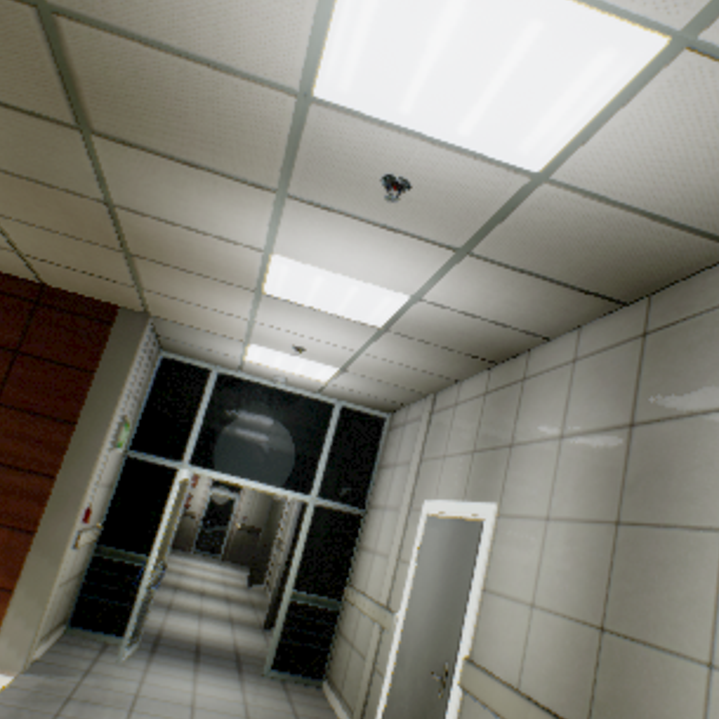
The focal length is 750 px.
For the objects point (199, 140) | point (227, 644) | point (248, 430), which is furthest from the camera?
point (227, 644)

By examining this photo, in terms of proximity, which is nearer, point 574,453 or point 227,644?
point 574,453

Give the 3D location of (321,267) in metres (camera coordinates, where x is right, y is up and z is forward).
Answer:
(-0.23, 0.61, 4.83)

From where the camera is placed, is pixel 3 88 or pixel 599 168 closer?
pixel 599 168

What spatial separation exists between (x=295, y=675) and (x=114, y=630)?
6.95 ft

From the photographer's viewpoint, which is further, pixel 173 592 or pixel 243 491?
pixel 243 491

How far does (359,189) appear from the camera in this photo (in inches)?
140

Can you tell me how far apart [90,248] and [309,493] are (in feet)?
15.5

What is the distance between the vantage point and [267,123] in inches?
124

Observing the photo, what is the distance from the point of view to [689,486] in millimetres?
3175

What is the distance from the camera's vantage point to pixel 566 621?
3.93 metres

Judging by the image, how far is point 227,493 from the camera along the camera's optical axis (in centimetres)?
2512

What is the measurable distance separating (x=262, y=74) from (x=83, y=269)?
13.7 feet

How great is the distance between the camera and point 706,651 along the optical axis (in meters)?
2.83

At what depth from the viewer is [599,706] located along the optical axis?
3.44 metres

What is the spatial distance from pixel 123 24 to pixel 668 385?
2.81 meters

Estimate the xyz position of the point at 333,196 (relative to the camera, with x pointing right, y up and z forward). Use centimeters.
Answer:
(-12, 82, 372)

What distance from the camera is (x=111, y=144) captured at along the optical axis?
380 centimetres

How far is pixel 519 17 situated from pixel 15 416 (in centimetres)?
643

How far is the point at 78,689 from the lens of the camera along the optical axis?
681 cm

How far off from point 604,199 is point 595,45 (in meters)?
0.99

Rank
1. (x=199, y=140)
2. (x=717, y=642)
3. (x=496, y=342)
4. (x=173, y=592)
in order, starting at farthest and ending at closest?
(x=173, y=592) > (x=496, y=342) > (x=199, y=140) > (x=717, y=642)

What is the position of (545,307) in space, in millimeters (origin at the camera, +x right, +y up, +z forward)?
(1136, 329, 4482)
